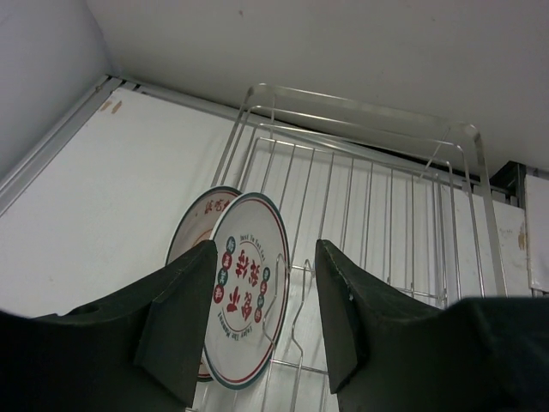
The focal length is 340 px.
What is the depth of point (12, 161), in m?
0.495
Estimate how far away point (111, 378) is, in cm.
6.1
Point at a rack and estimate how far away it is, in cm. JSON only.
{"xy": [408, 219], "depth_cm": 47.7}
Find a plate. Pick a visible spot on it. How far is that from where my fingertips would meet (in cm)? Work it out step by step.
Where the fingertips would meet: at (263, 247), depth: about 14.9 cm
Plate: at (249, 235), depth: about 33.2 cm
Ahead = object depth - fingertip depth = 33.2 - 14.9 = 18.3 cm
Right of the fingertips: about -2.1 cm
Down from the fingertips: about 0.8 cm
Straight-line distance = sqrt(ahead^2 + right^2 + down^2) = sqrt(18.3^2 + (-2.1)^2 + 0.8^2) = 18.4 cm
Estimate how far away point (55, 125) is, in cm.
53.9
